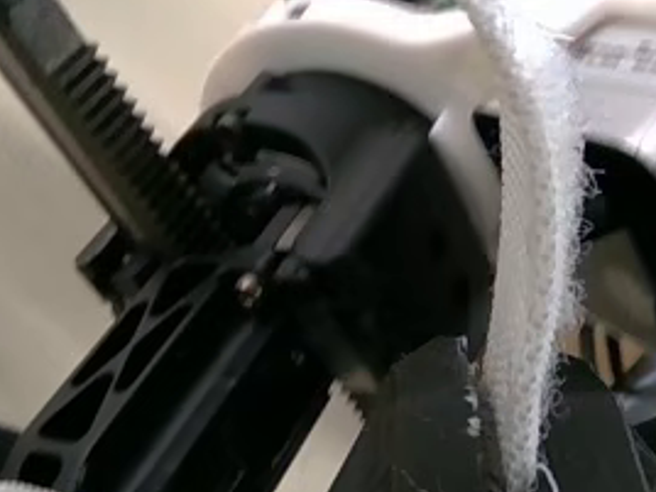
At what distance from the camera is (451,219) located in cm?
13.3

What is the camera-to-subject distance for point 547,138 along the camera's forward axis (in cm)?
8.3

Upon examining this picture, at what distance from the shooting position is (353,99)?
14.0 centimetres

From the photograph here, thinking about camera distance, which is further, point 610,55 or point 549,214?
point 610,55

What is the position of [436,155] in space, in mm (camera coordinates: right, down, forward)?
(15, -12, 132)

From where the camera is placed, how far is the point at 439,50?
13.4cm

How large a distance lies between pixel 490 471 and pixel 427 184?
0.066m

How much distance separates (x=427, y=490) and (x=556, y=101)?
0.129 feet

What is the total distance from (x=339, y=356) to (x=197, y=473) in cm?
2.4

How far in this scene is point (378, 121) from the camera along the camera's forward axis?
13.7 cm

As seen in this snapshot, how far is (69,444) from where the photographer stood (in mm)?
116

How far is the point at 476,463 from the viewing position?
0.067 m

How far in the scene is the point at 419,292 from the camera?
12.9 cm

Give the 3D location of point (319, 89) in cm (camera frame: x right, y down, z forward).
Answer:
(-0.1, -2.3, 14.3)

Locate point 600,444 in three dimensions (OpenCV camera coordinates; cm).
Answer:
(2.0, 1.5, 7.0)

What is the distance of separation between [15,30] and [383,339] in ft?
0.205

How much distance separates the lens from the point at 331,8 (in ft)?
0.486

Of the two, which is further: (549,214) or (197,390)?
(197,390)

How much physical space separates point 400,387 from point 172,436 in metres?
0.049
